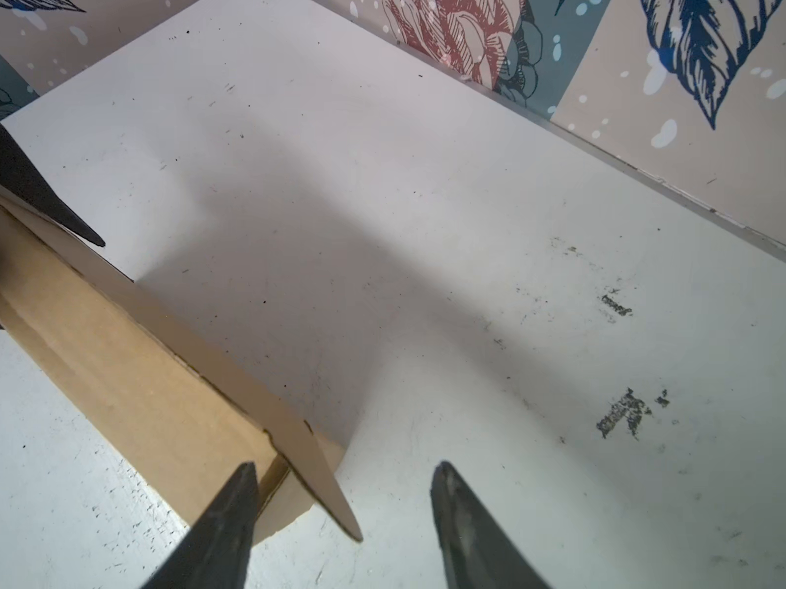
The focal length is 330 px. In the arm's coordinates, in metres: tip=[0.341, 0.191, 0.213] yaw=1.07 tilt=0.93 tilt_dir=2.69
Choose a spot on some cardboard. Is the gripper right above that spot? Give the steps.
Cardboard: at (185, 414)
Going straight down, the gripper lands at: (360, 473)
Gap right in the picture ≈ -0.068 m
Gap up in the picture ≈ 0.021 m
Picture right, in the arm's axes = (cos(yaw), sin(yaw)) = (cos(1.07), sin(1.07)) = (0.480, 0.877)
Picture up, in the arm's axes = (-sin(yaw), cos(yaw)) = (-0.877, 0.480)
Move = gap right × picture right + gap up × picture up = -0.068 × (0.480, 0.877) + 0.021 × (-0.877, 0.480) = (-0.051, -0.050) m
Target = tip + move = (0.341, 0.191) + (-0.051, -0.050) = (0.290, 0.141) m
Length of the move = √((-0.051)² + (-0.050)²) = 0.071 m
Lined up (within 0.02 m)? 0.071 ≥ 0.02, so no
